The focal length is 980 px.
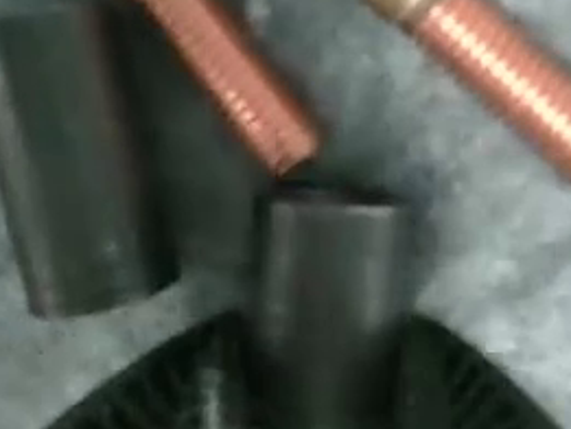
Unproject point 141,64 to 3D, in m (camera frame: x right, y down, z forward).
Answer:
(-0.017, -0.018, 0.116)

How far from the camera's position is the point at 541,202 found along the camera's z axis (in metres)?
0.112

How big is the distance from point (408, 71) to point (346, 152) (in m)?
0.012

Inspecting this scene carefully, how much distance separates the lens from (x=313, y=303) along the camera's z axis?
108mm

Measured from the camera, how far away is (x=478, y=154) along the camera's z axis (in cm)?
11.2

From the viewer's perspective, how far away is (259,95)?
0.354 ft

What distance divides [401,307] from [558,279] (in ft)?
0.062

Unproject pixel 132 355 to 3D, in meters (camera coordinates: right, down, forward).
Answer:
(-0.018, 0.017, 0.121)

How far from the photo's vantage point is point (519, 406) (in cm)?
10.6

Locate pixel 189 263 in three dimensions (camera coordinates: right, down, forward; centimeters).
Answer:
(-1.2, 0.6, 12.0)

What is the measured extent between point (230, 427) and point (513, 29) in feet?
0.176

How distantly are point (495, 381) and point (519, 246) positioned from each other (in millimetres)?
16

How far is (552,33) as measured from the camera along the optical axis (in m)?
0.107

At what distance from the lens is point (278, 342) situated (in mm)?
109

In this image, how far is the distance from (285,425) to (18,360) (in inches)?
1.35

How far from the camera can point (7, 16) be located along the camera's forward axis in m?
0.105

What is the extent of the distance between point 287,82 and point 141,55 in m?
0.018

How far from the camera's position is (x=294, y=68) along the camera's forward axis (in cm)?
11.4
